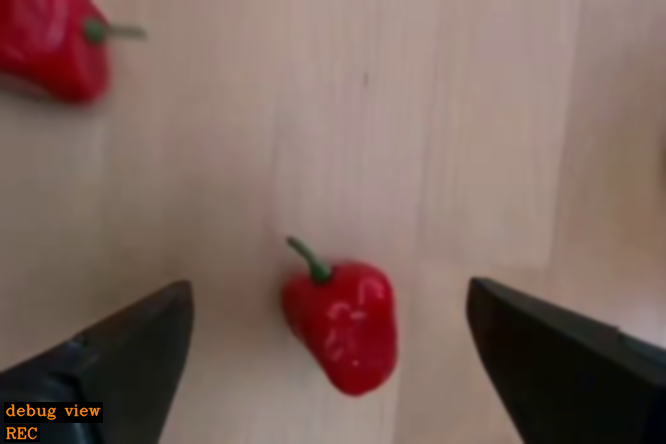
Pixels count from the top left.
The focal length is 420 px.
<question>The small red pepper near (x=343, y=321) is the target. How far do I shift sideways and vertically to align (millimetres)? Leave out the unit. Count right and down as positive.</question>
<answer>(5, 1)</answer>
